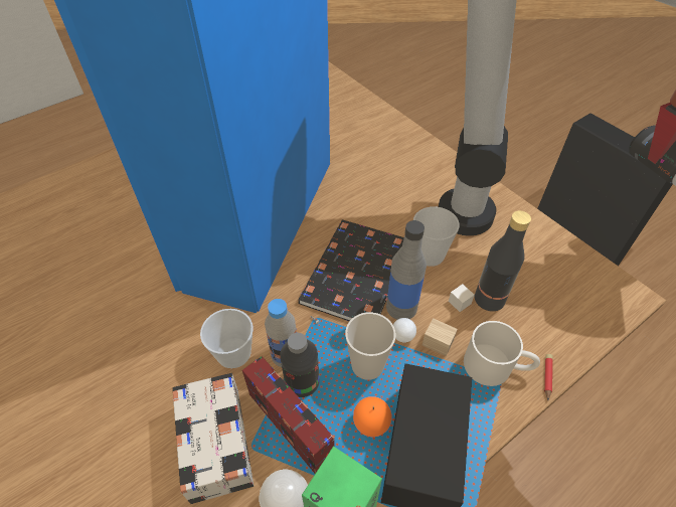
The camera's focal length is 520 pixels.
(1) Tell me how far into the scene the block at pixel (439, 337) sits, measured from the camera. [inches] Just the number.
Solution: 36.3
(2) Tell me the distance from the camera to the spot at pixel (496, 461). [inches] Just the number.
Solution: 62.5
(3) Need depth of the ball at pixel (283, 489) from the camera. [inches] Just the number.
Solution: 28.6
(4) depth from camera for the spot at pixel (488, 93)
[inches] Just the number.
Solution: 35.1
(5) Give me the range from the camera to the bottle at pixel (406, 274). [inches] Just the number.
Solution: 34.8
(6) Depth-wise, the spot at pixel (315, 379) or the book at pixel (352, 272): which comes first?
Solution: spot at pixel (315, 379)
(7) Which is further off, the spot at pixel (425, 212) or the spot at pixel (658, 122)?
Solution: spot at pixel (425, 212)
